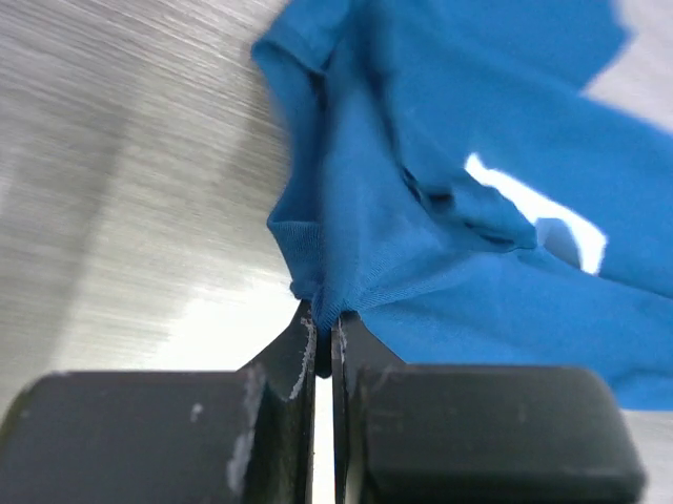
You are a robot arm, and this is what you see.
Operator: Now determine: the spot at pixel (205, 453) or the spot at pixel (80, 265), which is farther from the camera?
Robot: The spot at pixel (80, 265)
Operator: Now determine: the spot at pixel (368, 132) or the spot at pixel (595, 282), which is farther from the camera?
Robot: The spot at pixel (595, 282)
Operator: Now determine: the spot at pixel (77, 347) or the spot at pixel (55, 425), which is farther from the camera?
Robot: The spot at pixel (77, 347)
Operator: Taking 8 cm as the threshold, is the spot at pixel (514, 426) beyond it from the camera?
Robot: No
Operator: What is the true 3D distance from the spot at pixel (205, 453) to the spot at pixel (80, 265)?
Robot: 24.5 cm
